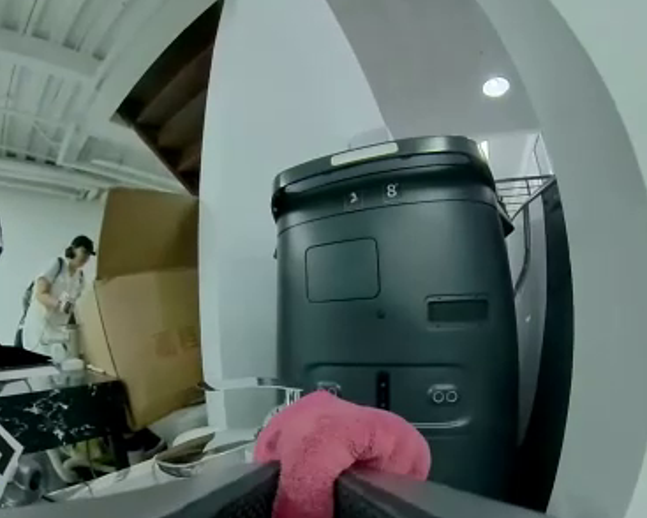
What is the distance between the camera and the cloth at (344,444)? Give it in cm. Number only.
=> 8.6
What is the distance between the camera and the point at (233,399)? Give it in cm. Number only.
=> 65.2
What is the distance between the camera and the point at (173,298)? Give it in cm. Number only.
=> 80.5
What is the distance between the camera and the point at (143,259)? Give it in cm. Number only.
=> 72.6
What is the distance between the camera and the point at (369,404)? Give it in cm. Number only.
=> 46.5
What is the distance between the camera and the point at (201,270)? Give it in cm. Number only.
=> 75.2
